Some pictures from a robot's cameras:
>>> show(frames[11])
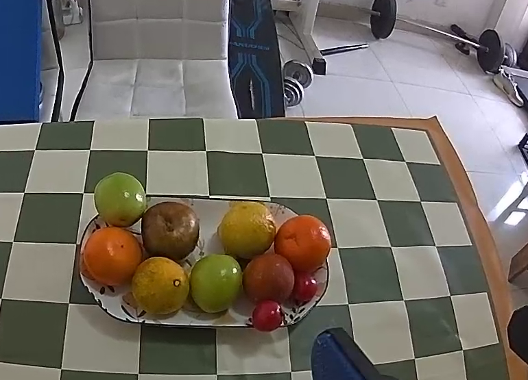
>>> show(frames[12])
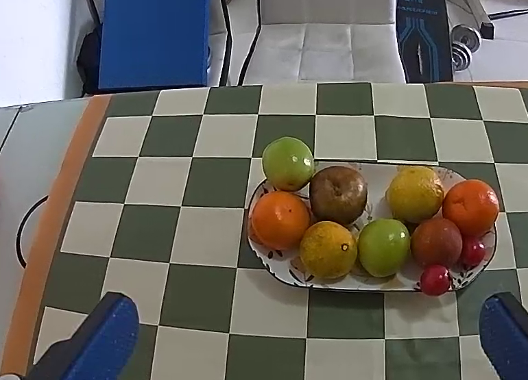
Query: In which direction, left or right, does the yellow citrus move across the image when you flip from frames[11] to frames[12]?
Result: right
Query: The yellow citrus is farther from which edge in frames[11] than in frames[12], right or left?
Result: right
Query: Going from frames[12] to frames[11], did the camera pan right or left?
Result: right
